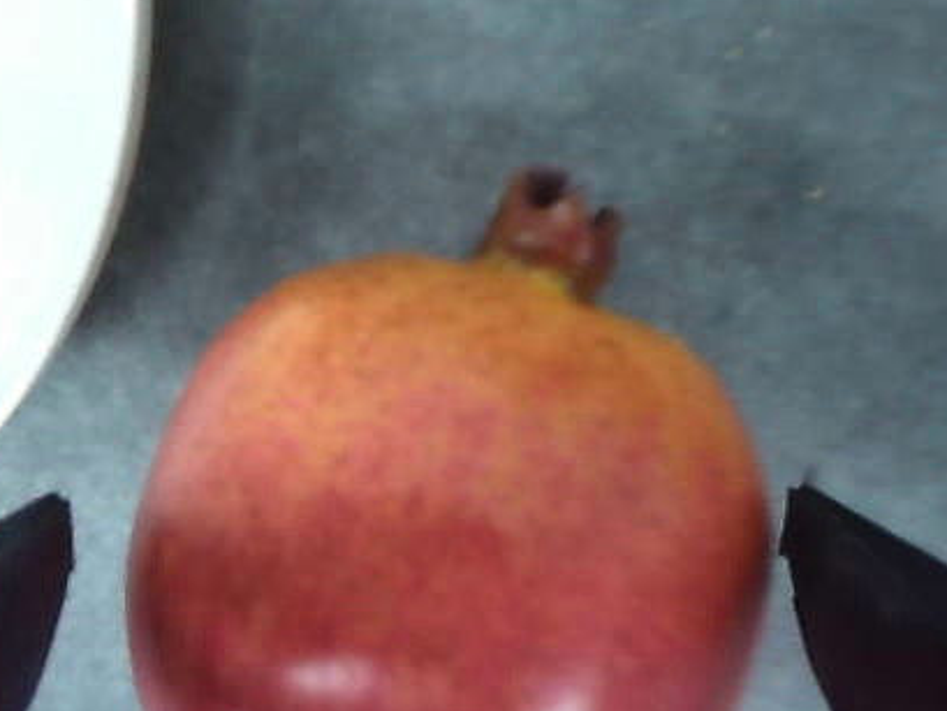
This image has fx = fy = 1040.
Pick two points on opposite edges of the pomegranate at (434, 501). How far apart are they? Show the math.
True span ~ 6.6 cm
Opposite edges: (142, 501), (767, 501)
Apparent span = 767 - 142 = 625 px
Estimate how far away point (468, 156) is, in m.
0.162
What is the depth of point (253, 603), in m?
0.096
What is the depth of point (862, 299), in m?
0.152
